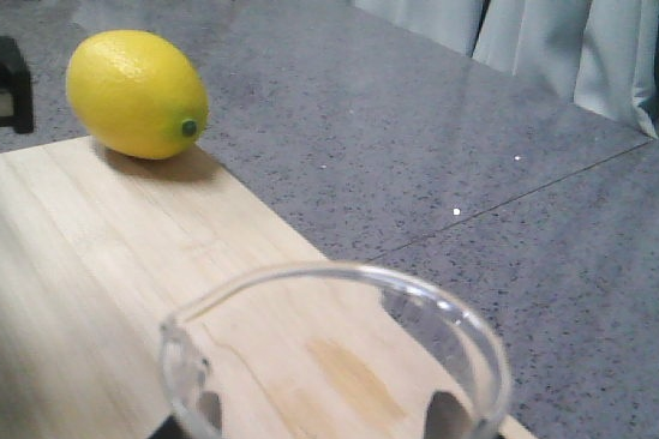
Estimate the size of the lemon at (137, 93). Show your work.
Real size ≈ 7.5 cm
Edges: (79, 45), (193, 140)
Size in pixels = √((193 − 79)² + (140 − 45)²) = 148 px
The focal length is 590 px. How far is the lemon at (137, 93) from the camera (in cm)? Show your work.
Distance = focal length × real size / size in pixels = 590 × 7.5 / 148 = 29.9 cm
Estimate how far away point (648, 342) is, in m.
0.289
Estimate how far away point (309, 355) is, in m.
0.118
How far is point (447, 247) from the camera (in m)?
0.334
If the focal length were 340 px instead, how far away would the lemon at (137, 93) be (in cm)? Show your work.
Distance = focal length × real size / size in pixels = 340 × 7.5 / 148 = 17.2 cm
